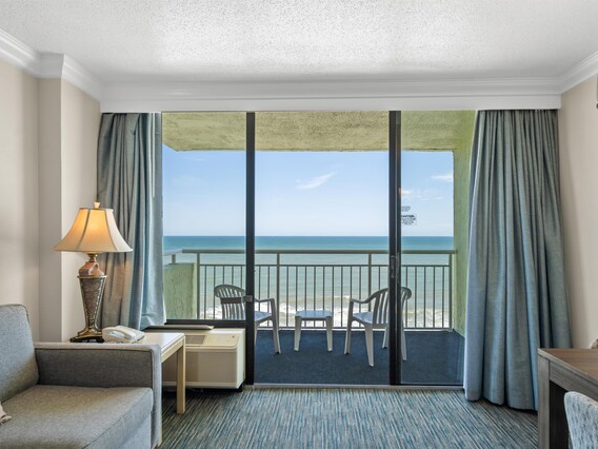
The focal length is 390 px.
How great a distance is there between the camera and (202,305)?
3.61 meters

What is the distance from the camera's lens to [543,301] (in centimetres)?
291

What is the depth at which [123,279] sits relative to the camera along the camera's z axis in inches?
125

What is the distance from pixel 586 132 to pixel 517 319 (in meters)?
1.45

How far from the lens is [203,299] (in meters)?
3.64

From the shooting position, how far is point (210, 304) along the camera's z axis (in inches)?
142

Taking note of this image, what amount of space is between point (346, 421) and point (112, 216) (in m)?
2.15

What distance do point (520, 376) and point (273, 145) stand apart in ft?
10.8

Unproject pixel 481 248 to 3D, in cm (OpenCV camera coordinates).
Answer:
(144, 19, 304)

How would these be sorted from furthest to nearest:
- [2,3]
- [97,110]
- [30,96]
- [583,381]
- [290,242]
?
[290,242]
[97,110]
[30,96]
[2,3]
[583,381]

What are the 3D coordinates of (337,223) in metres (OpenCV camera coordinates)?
(0.52, -0.01, 5.26)

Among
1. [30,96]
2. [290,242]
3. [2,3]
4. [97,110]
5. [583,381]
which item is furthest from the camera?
[290,242]

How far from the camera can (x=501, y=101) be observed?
3.04m

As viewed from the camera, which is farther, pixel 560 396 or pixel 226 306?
pixel 226 306

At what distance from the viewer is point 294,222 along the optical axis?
4.82 m

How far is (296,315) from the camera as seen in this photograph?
14.3 ft

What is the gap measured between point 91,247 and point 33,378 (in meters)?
0.78

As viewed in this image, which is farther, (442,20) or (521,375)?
(521,375)

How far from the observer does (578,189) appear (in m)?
2.83

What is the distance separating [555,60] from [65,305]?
3.85m

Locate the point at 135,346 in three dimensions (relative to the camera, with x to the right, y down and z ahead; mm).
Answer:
(-915, 681, 2216)

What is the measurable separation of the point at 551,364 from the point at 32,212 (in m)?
3.20

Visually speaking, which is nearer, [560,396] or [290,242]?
[560,396]
